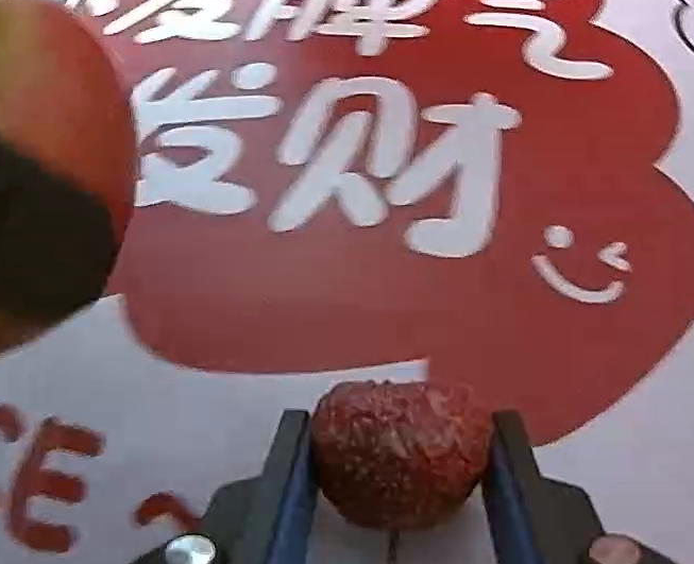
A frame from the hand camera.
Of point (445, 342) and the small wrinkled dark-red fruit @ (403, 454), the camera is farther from point (445, 342).
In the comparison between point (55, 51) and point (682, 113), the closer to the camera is point (55, 51).
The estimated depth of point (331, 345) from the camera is sixteen centimetres.
